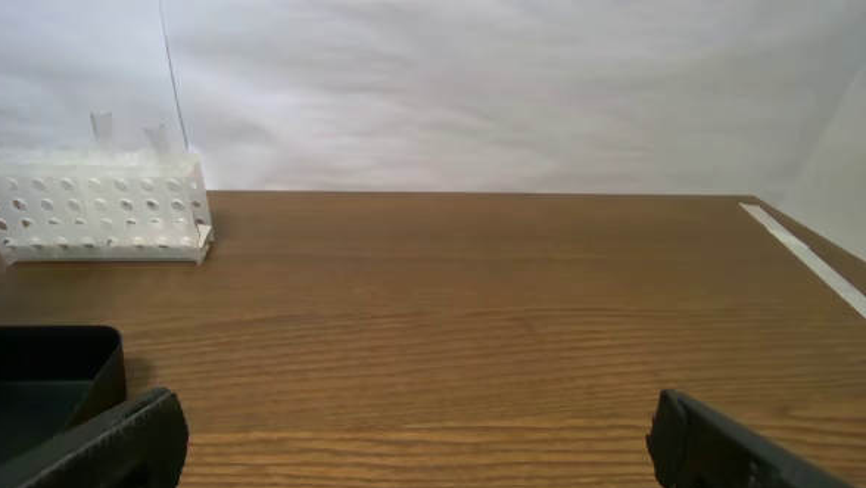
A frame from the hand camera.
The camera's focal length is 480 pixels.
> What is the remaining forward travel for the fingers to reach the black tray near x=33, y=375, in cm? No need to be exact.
14 centimeters
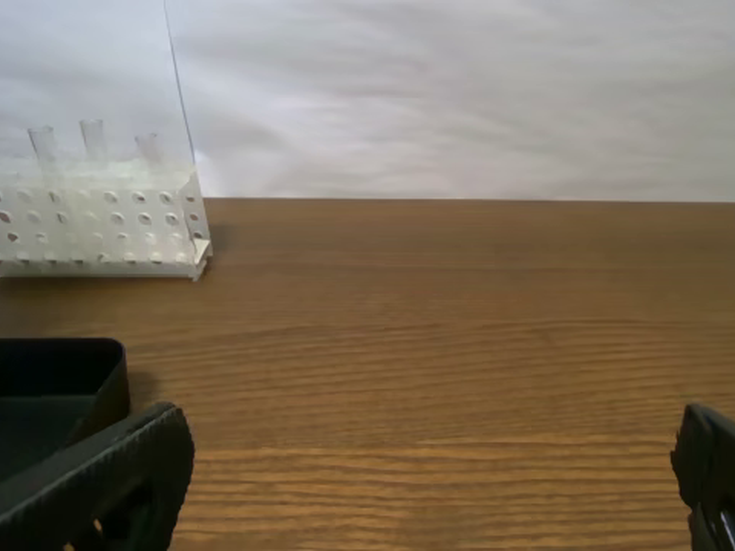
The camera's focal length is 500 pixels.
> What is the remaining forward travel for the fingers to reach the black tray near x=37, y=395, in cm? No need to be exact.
14 centimeters
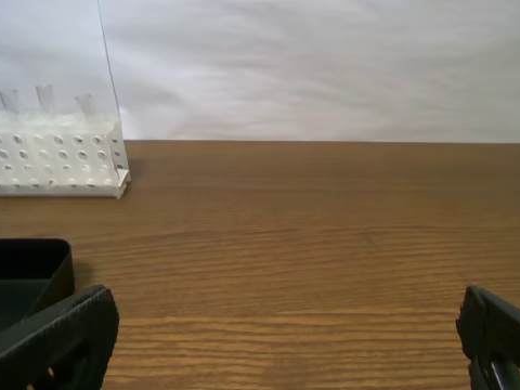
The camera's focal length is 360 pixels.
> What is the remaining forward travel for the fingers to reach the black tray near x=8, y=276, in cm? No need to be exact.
14 centimeters
